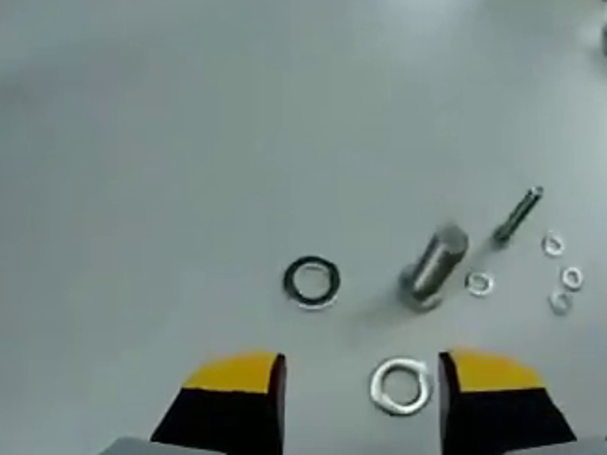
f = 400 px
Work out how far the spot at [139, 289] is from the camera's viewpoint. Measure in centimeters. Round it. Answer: The camera is 25 centimeters from the spot at [139, 289].
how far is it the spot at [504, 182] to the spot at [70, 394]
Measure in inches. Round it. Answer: Estimated: 14 inches.
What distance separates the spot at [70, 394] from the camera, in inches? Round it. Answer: The camera is 8 inches from the spot at [70, 394].
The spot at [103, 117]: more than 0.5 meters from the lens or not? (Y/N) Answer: N.
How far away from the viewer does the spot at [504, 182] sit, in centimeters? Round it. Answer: Looks like 29 centimeters.
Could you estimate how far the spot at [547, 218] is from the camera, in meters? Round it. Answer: 0.28 meters.
